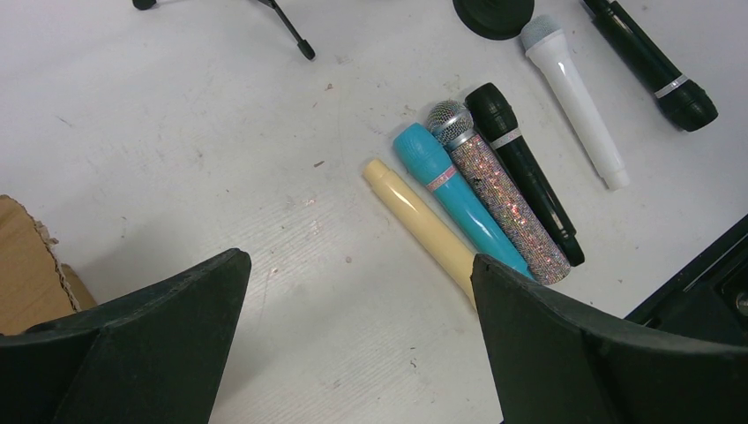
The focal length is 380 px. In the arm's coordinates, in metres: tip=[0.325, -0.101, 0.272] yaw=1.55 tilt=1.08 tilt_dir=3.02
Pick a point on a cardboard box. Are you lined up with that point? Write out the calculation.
Cardboard box: at (45, 293)
Spot straight below the gripper: (321, 277)
Gap right in the picture ≈ -0.167 m
Gap up in the picture ≈ -0.016 m
Picture right, in the arm's axes = (cos(yaw), sin(yaw)) = (cos(1.55), sin(1.55)) = (0.021, 1.000)
Picture up, in the arm's axes = (-sin(yaw), cos(yaw)) = (-1.000, 0.021)
Move = gap right * picture right + gap up * picture up = -0.167 * (0.021, 1.000) + (-0.016) * (-1.000, 0.021) = (0.012, -0.167) m
New position = tip + move = (0.325, -0.101) + (0.012, -0.167) = (0.337, -0.268) m
Distance to move = sqrt(0.012^2 + (-0.167)^2) = 0.167 m
Lined up (within 0.02 m)? 0.167 >= 0.02, so no
